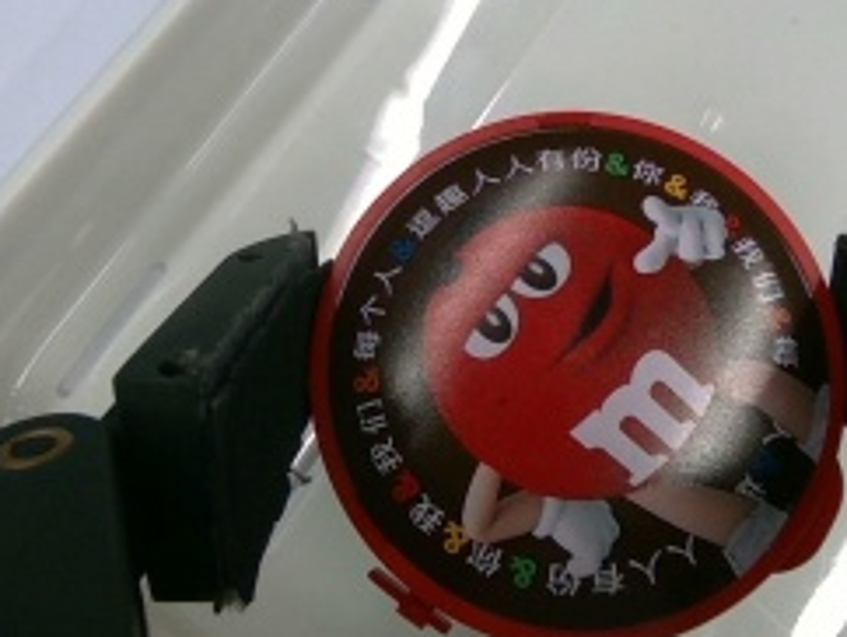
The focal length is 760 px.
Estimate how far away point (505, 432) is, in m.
0.079
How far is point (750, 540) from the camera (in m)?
0.082
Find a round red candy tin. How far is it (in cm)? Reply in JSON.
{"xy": [575, 344], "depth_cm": 7.6}
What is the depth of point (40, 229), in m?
0.150
